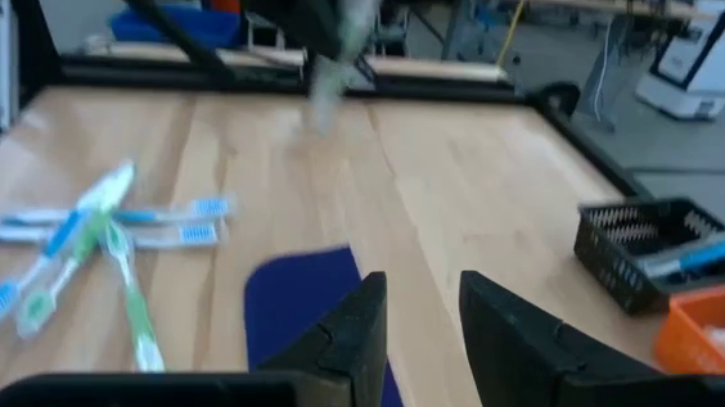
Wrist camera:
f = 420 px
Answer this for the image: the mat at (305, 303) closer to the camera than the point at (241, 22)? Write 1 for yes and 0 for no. 1
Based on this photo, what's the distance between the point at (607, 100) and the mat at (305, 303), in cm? 330.0 centimeters
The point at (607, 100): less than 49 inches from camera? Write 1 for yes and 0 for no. 0
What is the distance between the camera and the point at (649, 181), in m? 2.268 meters
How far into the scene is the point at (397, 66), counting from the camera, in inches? 30.3 inches
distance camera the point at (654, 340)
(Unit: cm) 32.7 centimeters
